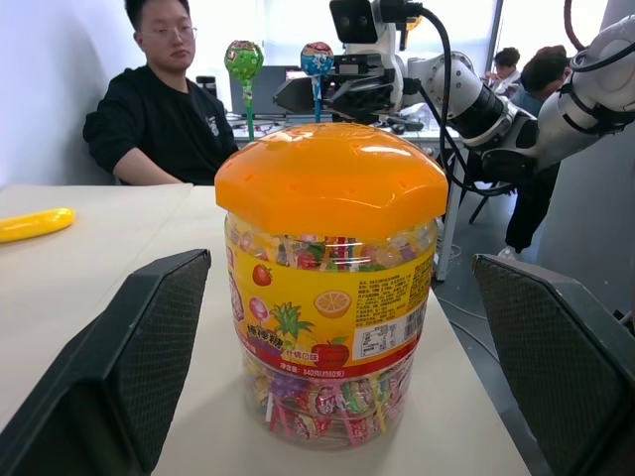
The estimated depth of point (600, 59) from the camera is 0.35 m.
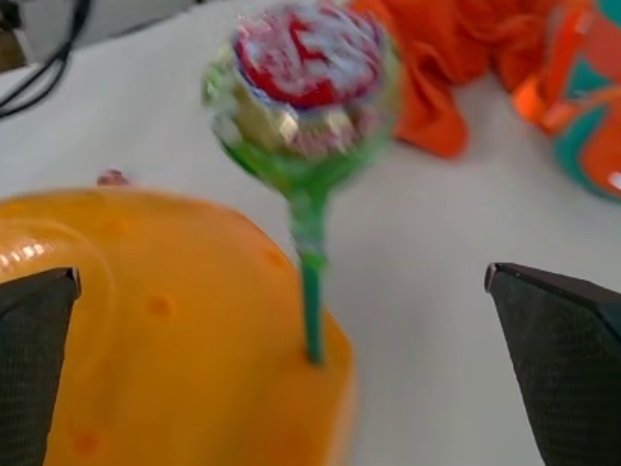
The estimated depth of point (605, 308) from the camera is 0.08 m.
